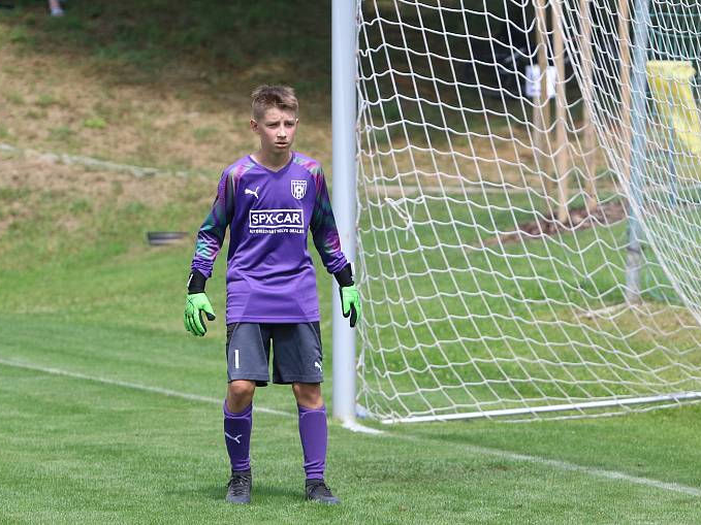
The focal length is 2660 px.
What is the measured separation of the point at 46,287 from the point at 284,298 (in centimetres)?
2682

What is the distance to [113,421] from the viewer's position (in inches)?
730

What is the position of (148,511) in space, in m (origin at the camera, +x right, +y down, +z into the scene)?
(-0.92, 1.14, 12.16)

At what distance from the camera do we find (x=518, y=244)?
106 feet

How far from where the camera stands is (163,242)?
42.7 metres

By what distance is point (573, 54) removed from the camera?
722 inches

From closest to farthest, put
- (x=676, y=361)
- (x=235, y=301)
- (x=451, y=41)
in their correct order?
(x=235, y=301)
(x=676, y=361)
(x=451, y=41)

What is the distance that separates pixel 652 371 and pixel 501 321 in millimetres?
6902

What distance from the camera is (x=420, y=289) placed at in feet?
86.6

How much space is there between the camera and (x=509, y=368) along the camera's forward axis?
24.0 metres

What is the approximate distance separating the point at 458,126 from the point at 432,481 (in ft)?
122

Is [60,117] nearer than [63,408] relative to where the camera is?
No

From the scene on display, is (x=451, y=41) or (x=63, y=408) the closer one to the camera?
(x=63, y=408)

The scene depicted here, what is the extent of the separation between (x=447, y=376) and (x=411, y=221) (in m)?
5.82

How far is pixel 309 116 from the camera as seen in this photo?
54.1 meters

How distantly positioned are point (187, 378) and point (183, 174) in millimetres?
24709

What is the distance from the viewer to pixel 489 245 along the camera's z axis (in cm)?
3053

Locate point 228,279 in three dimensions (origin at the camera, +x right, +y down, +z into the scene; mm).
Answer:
(-566, 77, 12367)

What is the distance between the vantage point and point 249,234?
486 inches

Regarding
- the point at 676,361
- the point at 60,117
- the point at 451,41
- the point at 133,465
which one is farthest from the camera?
the point at 60,117

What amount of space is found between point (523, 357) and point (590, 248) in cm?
141

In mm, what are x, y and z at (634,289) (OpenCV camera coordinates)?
(2610, 247, 24486)

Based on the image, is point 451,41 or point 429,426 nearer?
point 429,426
